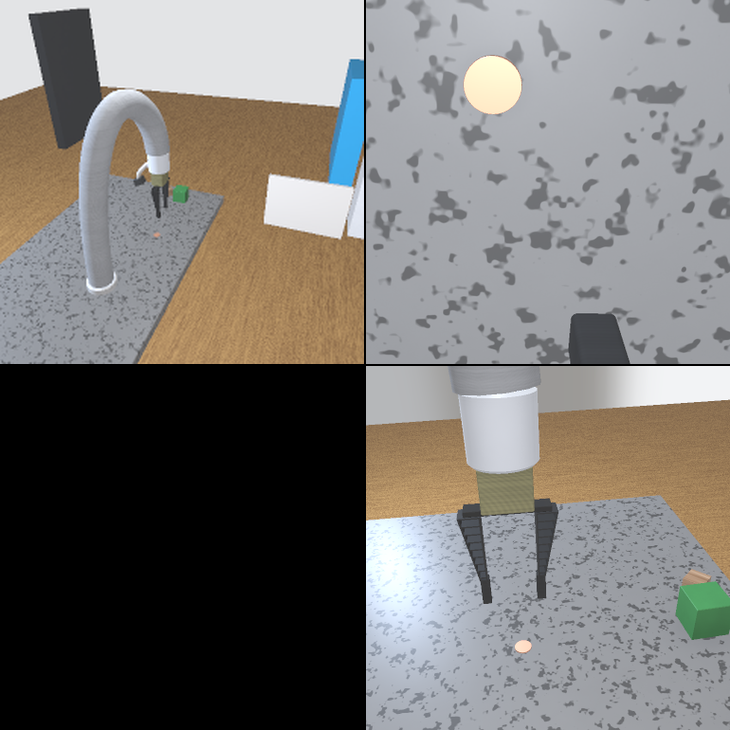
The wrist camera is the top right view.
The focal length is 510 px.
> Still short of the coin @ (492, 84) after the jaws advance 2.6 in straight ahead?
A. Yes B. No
A
